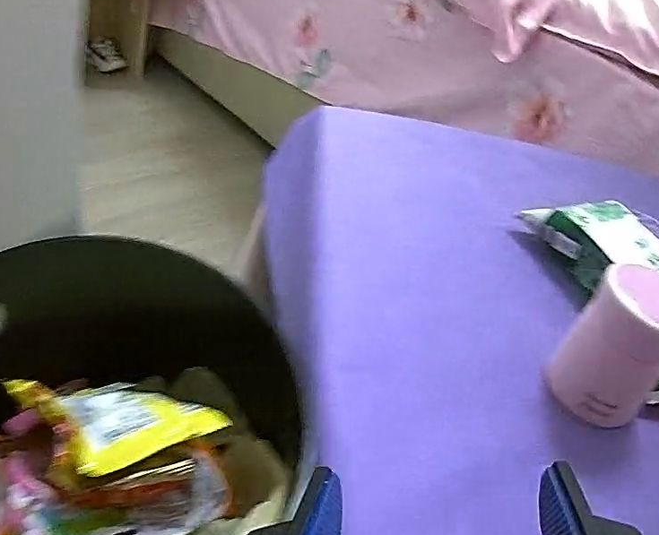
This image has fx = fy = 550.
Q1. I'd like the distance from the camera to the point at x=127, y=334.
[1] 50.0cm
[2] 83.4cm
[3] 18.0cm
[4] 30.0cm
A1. 4

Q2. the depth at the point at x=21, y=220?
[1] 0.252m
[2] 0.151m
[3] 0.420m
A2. 1

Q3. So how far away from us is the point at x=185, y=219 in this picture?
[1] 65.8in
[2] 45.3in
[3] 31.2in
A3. 2

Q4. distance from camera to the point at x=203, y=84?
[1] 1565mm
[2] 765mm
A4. 1

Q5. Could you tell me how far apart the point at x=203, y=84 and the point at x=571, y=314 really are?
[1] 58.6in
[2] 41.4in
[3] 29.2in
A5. 1

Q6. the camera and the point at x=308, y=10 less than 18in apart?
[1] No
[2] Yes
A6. 1

